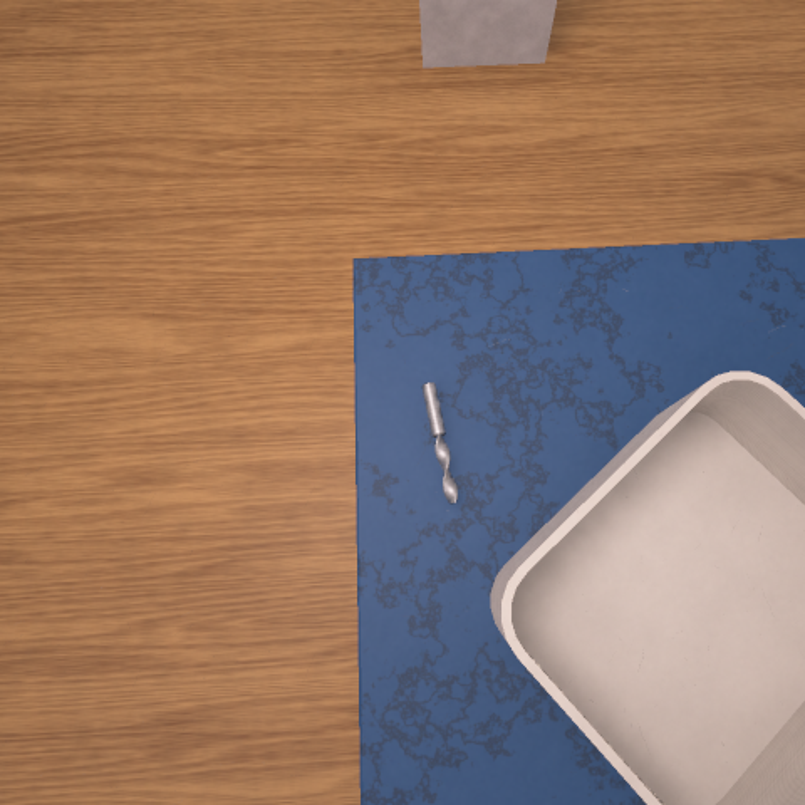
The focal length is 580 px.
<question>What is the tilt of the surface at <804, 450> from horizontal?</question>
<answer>90 deg</answer>
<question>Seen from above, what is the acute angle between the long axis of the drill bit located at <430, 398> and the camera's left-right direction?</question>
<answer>79 deg</answer>
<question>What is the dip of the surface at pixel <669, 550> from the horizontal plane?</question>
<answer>0 deg</answer>
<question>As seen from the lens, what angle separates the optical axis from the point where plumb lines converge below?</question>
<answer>15 deg</answer>
